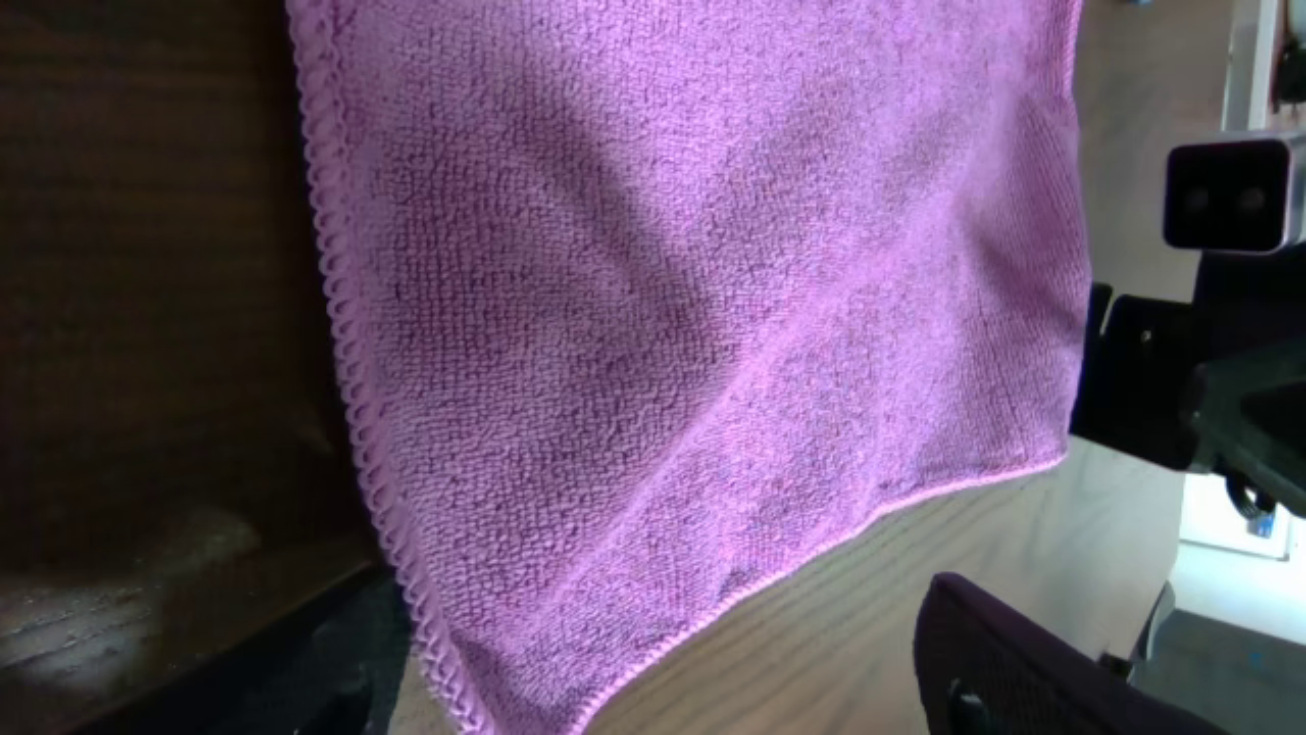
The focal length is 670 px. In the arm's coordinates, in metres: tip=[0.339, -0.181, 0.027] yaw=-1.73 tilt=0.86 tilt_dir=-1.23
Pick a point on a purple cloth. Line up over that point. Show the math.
Purple cloth: at (700, 221)
Going straight down, the gripper lands at: (529, 548)
Gap right in the image ≈ 0.043 m
Gap up in the image ≈ 0.061 m
Image right, in the arm's axes = (cos(yaw), sin(yaw)) = (cos(-1.73), sin(-1.73)) = (-0.159, -0.987)
Image up, in the arm's axes = (-sin(yaw), cos(yaw)) = (0.987, -0.159)
Move = gap right × image right + gap up × image up = 0.043 × (-0.159, -0.987) + 0.061 × (0.987, -0.159) = (0.053, -0.052) m
Target = tip + move = (0.339, -0.181) + (0.053, -0.052) = (0.392, -0.233) m
Length of the move = √(0.053² + (-0.052)²) = 0.074 m
Lined up to begin with (within 0.02 m)? 0.074 ≥ 0.02, so no
